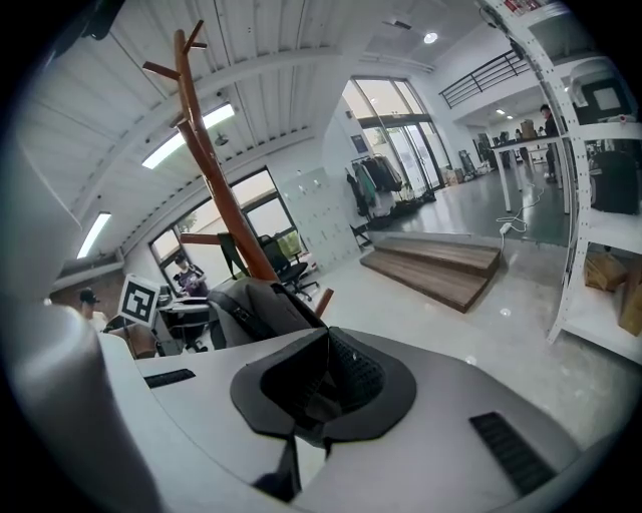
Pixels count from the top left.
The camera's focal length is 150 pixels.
[request] For this image, determine the depth of the spot at (301, 290). Measure in m. Answer in JSON.
[reply] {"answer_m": 2.30}
[request] Along the viewing direction, how far away is the spot at (408, 276) (m)? Answer in JSON.
[reply] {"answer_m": 1.47}
[request] how far away is the spot at (411, 131) from the spot at (207, 139)
Measure in m. Answer in JSON.
[reply] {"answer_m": 5.74}
[request] Distance from the spot at (376, 244) to the spot at (275, 210) (m)? Answer in JSON.
[reply] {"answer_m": 2.22}
[request] What's the distance to the spot at (207, 139) from the camera position (m)? Answer in JSON.
[reply] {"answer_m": 0.17}
[request] I need the actual distance from the spot at (259, 137) to the spot at (408, 276), not the on-screen one. Measure in m. Answer in JSON.
[reply] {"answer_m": 3.28}
[request] What's the camera depth reading for the spot at (275, 210) (m)? Answer in JSON.
[reply] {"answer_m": 3.13}
